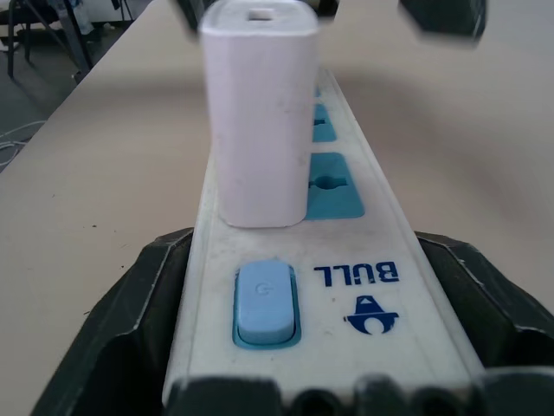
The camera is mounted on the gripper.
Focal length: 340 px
Before I do anything, I need to know how wide the blue switch at pixel (264, 303) is. No need to be exact.
Answer: It's about 1 cm across.
How much distance separates the camera from the blue switch at pixel (264, 303)? No need to be exact.
Answer: Approximately 7 cm.
Estimate how far from the lens the power strip is. No need to be exact.
Answer: The camera is 7 cm from the power strip.
